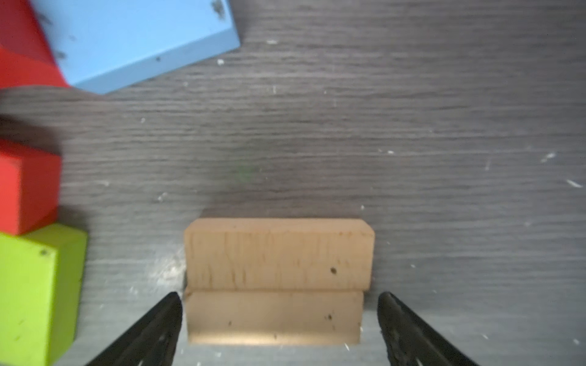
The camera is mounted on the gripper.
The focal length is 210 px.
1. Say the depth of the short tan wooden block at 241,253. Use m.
approx. 0.081m
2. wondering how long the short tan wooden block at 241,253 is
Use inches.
approx. 2.9in
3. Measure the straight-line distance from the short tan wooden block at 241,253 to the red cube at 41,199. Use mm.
approx. 88mm
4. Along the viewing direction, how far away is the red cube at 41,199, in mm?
approx. 87mm
